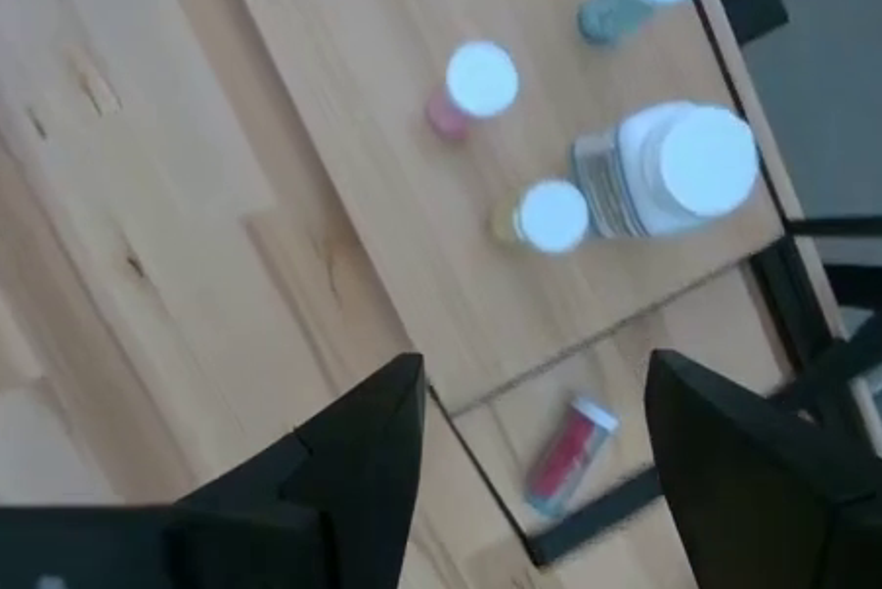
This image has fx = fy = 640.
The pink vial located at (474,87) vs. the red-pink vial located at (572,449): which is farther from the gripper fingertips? The red-pink vial
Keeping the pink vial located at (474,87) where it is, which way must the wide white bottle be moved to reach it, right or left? Left
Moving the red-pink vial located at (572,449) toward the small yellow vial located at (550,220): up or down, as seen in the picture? Up
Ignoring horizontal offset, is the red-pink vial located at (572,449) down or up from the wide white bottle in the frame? Down
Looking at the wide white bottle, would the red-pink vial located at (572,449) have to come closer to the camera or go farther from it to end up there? Closer
